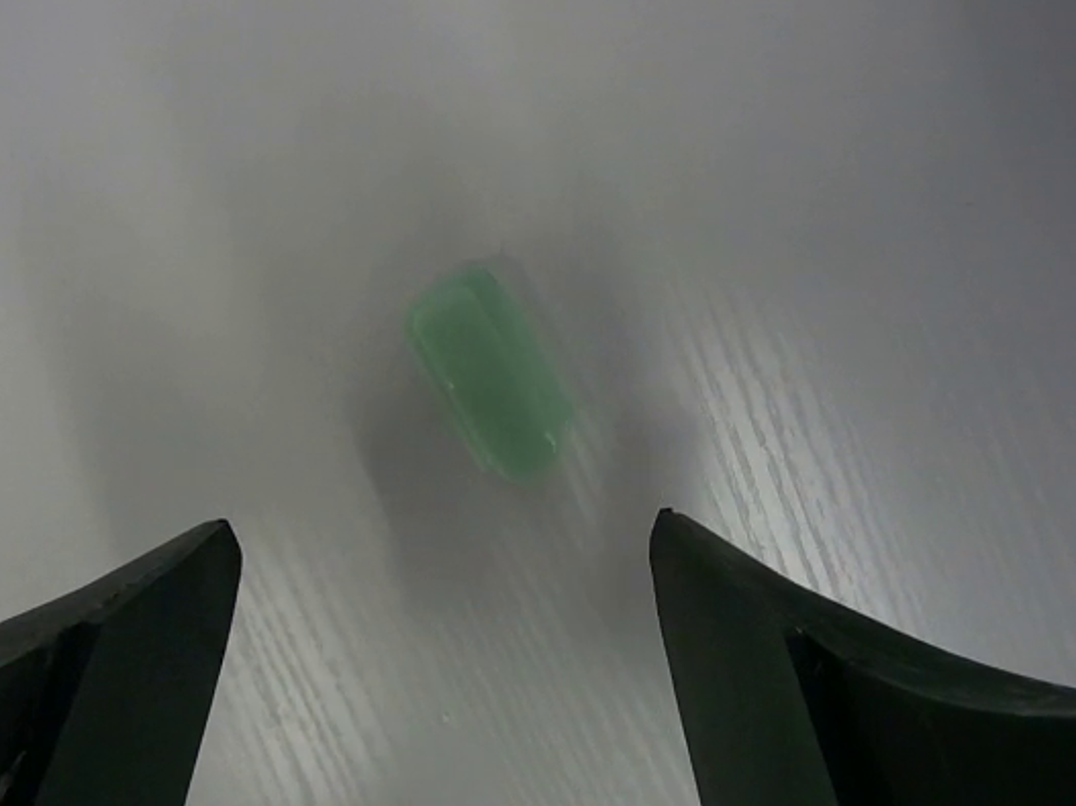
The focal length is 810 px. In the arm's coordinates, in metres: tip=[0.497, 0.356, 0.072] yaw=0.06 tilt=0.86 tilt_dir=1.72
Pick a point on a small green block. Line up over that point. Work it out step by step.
Small green block: pixel (493, 364)
Spot straight below the gripper: (464, 508)
Offset right in the picture ≈ 0.008 m
Offset up in the picture ≈ 0.032 m
Picture right, in the arm's axes = (cos(yaw), sin(yaw)) = (cos(0.06), sin(0.06)) = (0.998, 0.060)
Picture up, in the arm's axes = (-sin(yaw), cos(yaw)) = (-0.060, 0.998)
Move = offset right × picture right + offset up × picture up = 0.008 × (0.998, 0.060) + 0.032 × (-0.060, 0.998) = (0.006, 0.032) m
New position = tip + move = (0.497, 0.356) + (0.006, 0.032) = (0.503, 0.388) m
Length of the move = √(0.006² + 0.032²) = 0.033 m
Lined up to begin with (within 0.02 m)? 0.033 ≥ 0.02, so no
